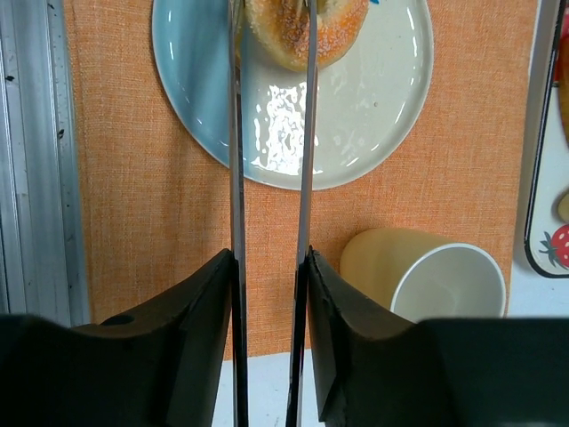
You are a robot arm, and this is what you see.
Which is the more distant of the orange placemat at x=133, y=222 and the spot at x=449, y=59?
spot at x=449, y=59

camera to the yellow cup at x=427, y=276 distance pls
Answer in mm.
237

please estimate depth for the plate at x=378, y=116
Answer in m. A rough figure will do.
0.27

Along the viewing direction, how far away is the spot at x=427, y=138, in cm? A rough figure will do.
29

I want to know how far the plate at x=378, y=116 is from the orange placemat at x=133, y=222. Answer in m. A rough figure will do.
0.20

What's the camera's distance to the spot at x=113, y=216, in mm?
244

